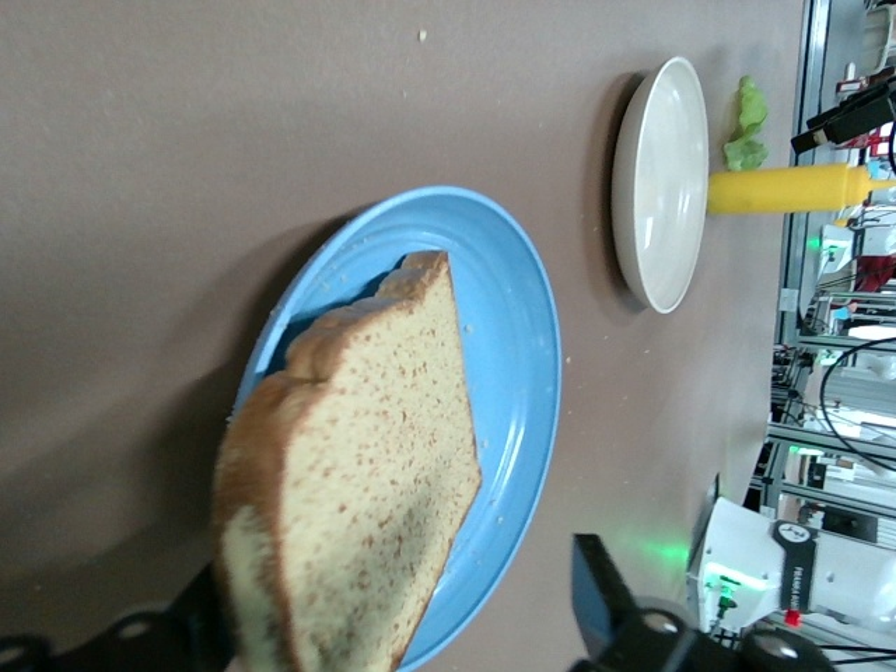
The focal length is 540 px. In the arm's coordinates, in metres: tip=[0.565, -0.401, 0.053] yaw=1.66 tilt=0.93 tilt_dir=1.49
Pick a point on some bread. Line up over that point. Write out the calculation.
Bread: pixel (357, 489)
Where the gripper would land: (395, 536)
Offset right in the image ~ -0.016 m
Offset up in the image ~ 0.024 m
Image right, in the arm's axes = (cos(yaw), sin(yaw)) = (cos(1.66), sin(1.66)) = (-0.089, 0.996)
Image up, in the arm's axes = (-sin(yaw), cos(yaw)) = (-0.996, -0.089)
Move = offset right * image right + offset up * image up = -0.016 * (-0.089, 0.996) + 0.024 * (-0.996, -0.089) = (-0.022, -0.018) m
New position = tip + move = (0.565, -0.401) + (-0.022, -0.018) = (0.543, -0.419) m
Distance to move = sqrt((-0.022)**2 + (-0.018)**2) = 0.028 m
Already lined up (within 0.02 m)? 0.028 >= 0.02, so no
